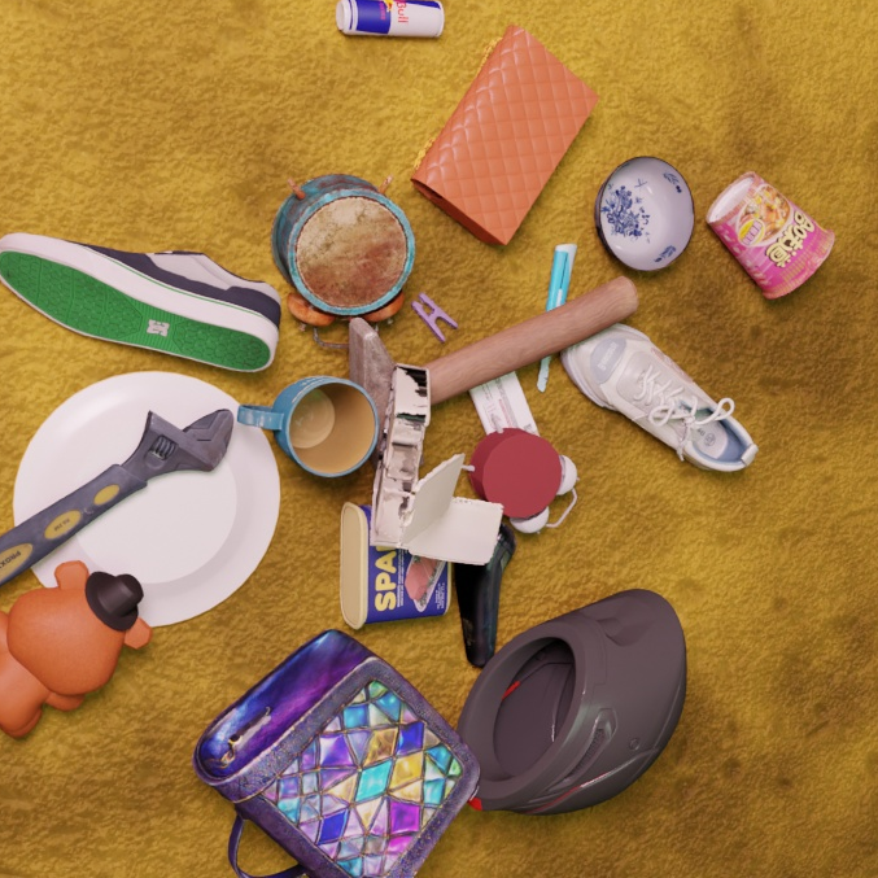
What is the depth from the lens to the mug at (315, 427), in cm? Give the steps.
Edges: (236, 420), (378, 420)
Actual size parallel to the image plane ≈ 12.6 cm
Size in pixels = 378 − 236 = 142 px
Focal length ≈ 1190 px
Depth = focal length × actual size ÷ size in pixels = 1190 × 12.6 ÷ 142 = 105.6 cm
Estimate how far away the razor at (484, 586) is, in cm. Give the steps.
Edges: (503, 523), (475, 668)
Actual size parallel to the image plane ≈ 14.6 cm
Size in pixels = √((503 − 475)² + (668 − 523)²) = 148 px
Depth = focal length × actual size ÷ size in pixels = 1190 × 14.6 ÷ 148 = 117.4 cm
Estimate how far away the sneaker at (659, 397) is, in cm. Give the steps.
Edges: (583, 341), (748, 465)
Actual size parallel to the image plane ≈ 21.2 cm
Size in pixels = √((748 − 583)² + (465 − 341)²) = 206 px
Depth = focal length × actual size ÷ size in pixels = 1190 × 21.2 ÷ 206 = 122.5 cm
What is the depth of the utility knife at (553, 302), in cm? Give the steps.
Edges: (566, 243), (539, 391)
Actual size parallel to the image plane ≈ 15.2 cm
Size in pixels = √((566 − 539)² + (391 − 243)²) = 150 px
Depth = focal length × actual size ÷ size in pixels = 1190 × 15.2 ÷ 150 = 120.6 cm
